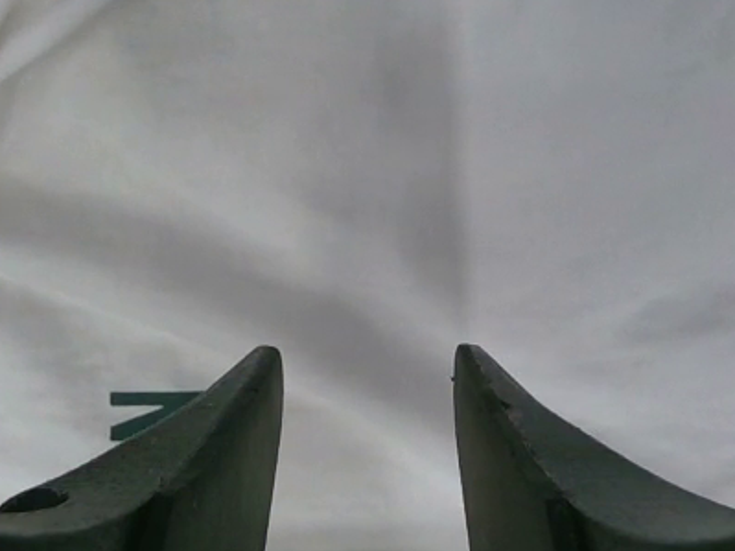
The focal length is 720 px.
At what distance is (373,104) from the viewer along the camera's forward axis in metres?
0.180

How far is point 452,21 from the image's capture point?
0.172m

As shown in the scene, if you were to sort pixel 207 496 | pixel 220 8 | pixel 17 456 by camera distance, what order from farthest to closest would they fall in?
pixel 17 456
pixel 220 8
pixel 207 496

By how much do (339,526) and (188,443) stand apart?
5.32 inches

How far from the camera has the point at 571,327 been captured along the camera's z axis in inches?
7.47

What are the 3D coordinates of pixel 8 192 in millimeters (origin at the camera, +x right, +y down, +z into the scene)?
(-98, -23, 198)

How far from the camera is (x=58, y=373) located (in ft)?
0.694

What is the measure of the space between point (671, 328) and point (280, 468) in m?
0.116

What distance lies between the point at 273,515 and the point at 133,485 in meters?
0.146

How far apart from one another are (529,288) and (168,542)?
0.138 meters

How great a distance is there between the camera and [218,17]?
0.588 ft

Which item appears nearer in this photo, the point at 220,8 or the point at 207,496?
the point at 207,496

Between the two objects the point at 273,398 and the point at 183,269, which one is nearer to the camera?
the point at 273,398

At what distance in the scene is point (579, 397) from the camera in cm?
19.4

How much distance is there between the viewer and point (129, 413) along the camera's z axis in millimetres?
213

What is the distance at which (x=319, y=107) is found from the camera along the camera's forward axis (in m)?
0.182

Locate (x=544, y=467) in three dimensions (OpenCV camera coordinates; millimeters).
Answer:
(21, 23, 85)

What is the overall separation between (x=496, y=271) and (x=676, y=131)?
5.6cm

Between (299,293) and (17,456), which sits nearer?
(299,293)

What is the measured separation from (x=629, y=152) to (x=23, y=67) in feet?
0.511

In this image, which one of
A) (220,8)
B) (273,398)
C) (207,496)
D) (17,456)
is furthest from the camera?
(17,456)

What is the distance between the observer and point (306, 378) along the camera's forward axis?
204mm

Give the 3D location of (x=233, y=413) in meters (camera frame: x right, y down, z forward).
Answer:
(-0.019, 0.020, 0.103)
